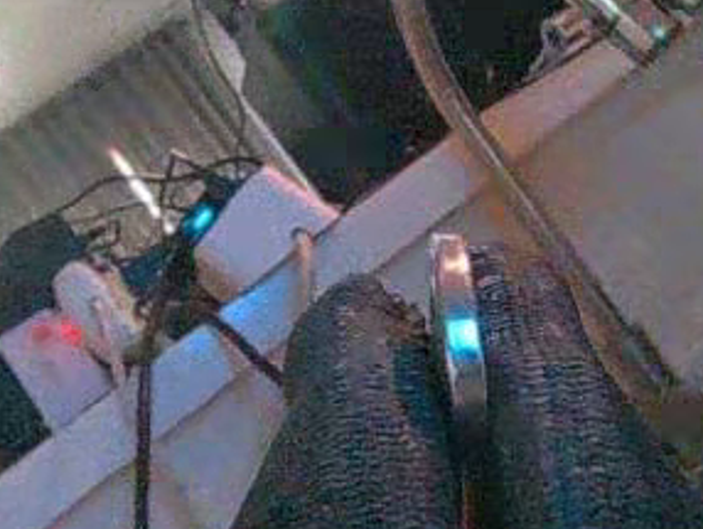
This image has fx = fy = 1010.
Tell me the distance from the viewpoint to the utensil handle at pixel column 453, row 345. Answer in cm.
The depth is 8.1 cm.

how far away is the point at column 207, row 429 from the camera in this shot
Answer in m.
The point at column 207, row 429 sits about 0.544 m away.

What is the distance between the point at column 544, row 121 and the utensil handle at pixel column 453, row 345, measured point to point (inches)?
Approximately 21.1 in.

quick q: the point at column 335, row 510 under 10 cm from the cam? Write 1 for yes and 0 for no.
1

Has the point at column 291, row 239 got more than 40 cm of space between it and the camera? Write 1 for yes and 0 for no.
1

